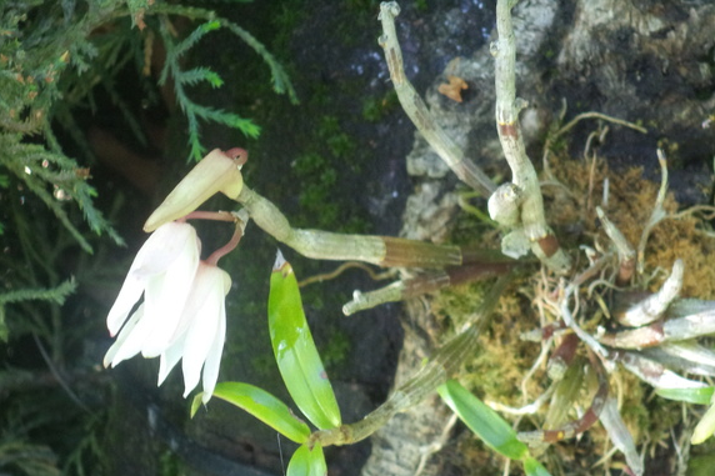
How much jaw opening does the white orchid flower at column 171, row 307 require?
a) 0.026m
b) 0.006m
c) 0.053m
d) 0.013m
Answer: a
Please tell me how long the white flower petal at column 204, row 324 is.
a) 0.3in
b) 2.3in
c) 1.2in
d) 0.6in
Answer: c
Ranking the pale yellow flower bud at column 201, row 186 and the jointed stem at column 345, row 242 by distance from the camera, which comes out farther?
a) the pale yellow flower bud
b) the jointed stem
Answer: b
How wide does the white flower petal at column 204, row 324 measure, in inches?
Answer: 0.3in.
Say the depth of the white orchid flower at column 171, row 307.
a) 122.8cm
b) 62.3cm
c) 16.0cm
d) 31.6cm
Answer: d
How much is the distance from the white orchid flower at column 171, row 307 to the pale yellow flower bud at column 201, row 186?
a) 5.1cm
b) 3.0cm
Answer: b
